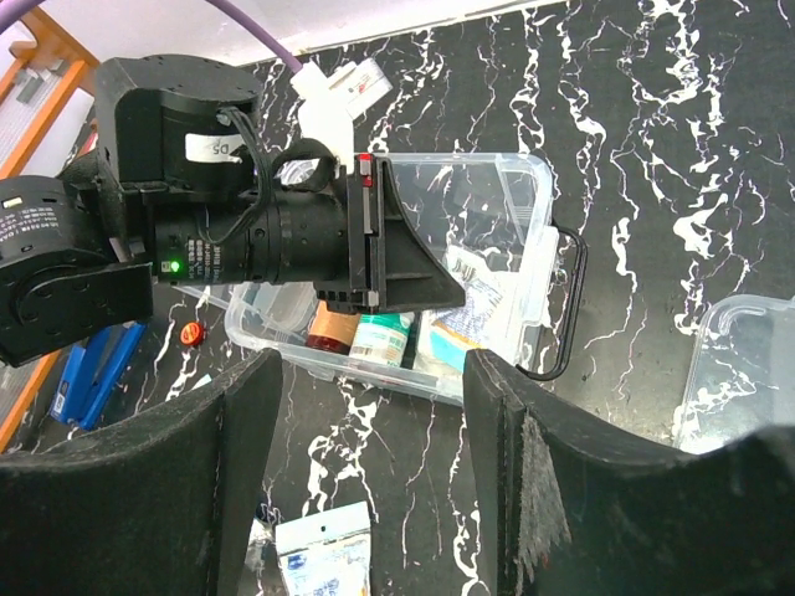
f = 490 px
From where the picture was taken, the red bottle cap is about 0.522 m away.
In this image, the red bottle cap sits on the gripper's left.
